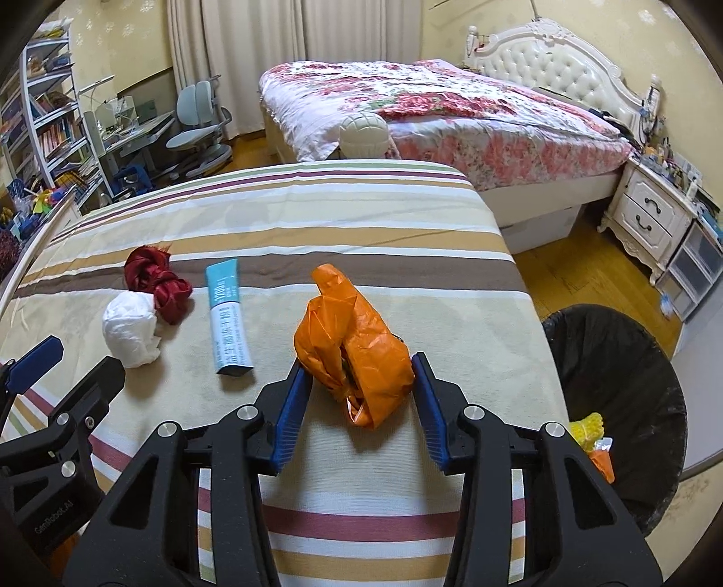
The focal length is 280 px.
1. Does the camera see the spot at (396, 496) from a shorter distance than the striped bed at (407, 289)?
Yes.
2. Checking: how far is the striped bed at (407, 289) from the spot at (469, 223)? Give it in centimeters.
About 9.6 cm.
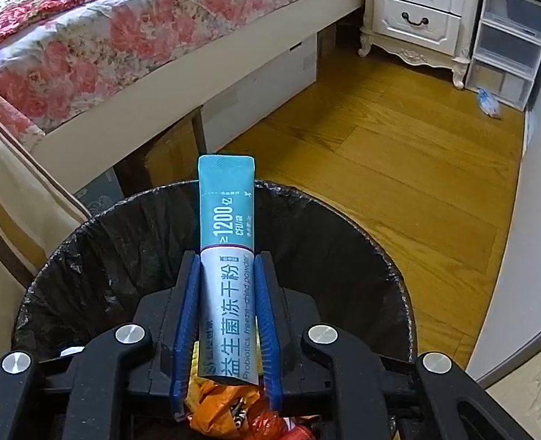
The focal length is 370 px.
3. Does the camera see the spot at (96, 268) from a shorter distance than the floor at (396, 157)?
Yes.
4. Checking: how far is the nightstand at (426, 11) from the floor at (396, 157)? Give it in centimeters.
About 72.0 cm.
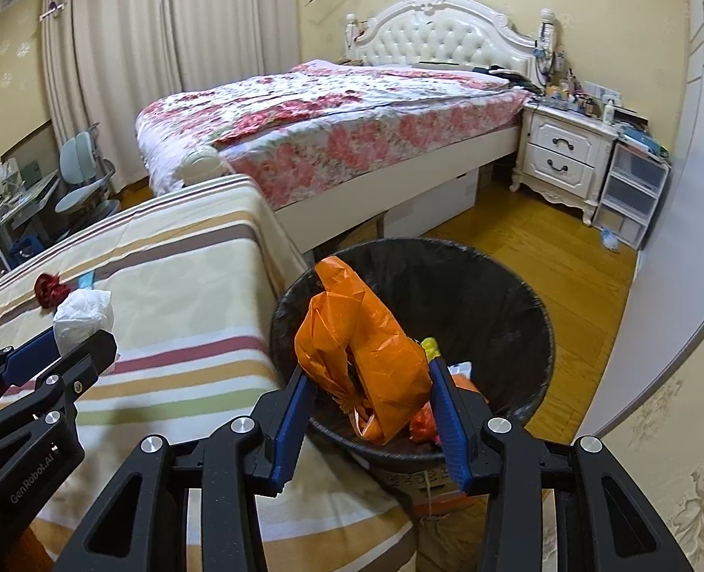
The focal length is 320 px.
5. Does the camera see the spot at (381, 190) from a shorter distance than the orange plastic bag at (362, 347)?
No.
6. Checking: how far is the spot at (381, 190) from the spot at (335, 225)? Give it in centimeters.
About 20.1 cm.
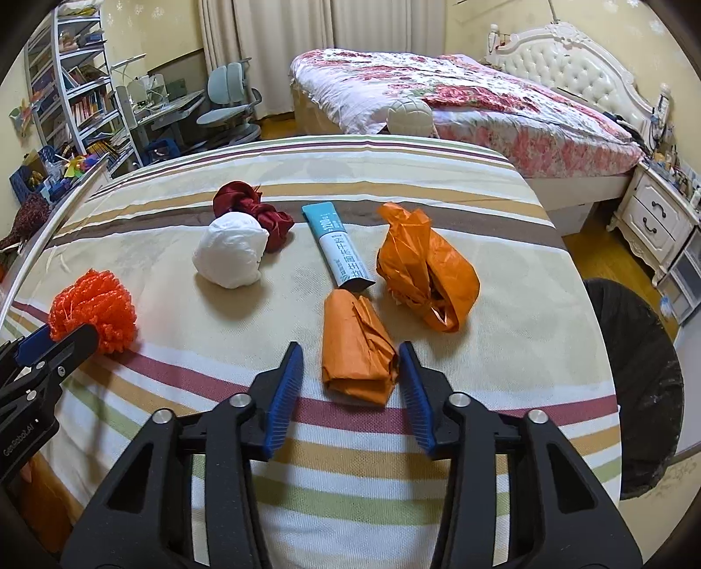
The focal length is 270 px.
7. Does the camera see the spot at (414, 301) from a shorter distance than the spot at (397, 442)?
No.
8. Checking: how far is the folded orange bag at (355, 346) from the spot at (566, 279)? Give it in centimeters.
About 16.4 cm.
